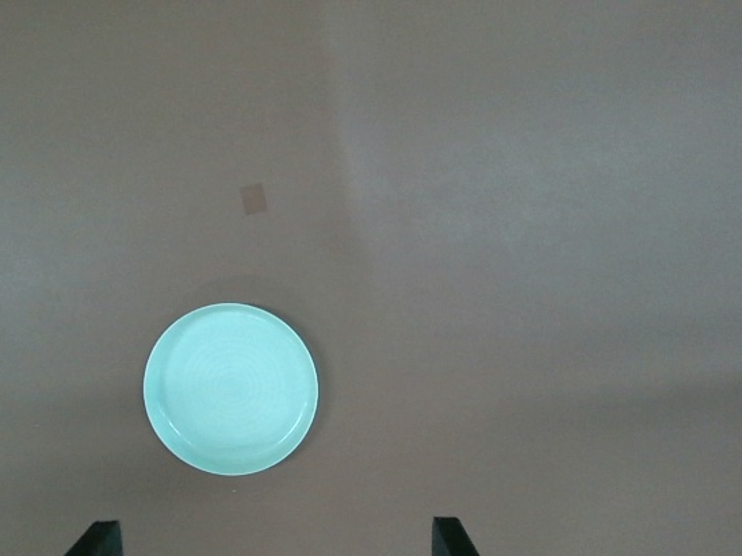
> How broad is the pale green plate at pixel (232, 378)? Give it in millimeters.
186 mm or so.
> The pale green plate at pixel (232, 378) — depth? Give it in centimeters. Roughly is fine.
It's 57 cm away.
